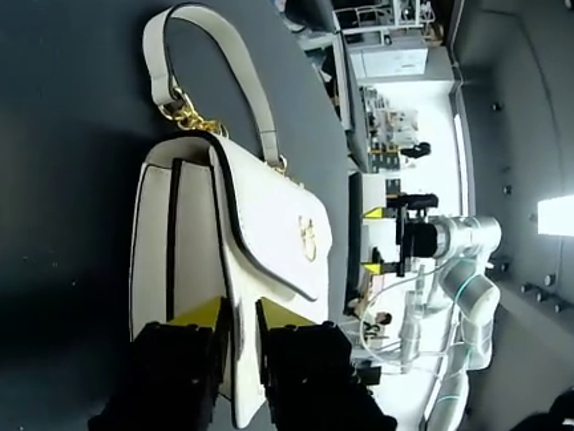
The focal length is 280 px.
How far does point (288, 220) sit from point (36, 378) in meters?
0.153

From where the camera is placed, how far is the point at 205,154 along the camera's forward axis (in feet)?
0.396

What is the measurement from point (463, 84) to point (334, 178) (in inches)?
203.66

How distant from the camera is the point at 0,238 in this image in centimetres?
6.0

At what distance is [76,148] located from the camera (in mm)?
93

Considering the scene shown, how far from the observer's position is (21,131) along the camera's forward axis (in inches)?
2.62

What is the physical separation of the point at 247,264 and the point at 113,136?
88 mm

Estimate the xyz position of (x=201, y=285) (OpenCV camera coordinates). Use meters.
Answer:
(-0.036, 0.031, 0.116)

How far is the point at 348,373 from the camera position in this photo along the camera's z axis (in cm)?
6.9

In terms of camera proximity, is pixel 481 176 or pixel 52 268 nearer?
pixel 52 268

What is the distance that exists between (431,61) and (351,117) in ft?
13.795

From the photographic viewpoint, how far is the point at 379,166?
481.6 cm

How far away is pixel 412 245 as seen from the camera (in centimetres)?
52.6

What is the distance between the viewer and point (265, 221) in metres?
0.130

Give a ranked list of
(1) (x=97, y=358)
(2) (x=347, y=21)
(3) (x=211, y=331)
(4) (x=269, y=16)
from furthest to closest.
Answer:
(2) (x=347, y=21) → (4) (x=269, y=16) → (1) (x=97, y=358) → (3) (x=211, y=331)

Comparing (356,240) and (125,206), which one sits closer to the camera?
(125,206)

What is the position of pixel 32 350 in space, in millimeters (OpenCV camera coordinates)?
(-97, 58, 67)

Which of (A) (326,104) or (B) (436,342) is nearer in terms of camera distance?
(A) (326,104)

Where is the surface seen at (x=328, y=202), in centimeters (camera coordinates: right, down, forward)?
(9.1, -2.7, 60.7)

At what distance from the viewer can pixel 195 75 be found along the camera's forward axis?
0.172 metres

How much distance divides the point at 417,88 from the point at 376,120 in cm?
107.6

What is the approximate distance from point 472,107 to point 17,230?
18.562 ft

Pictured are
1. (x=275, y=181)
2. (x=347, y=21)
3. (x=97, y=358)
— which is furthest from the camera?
(x=347, y=21)
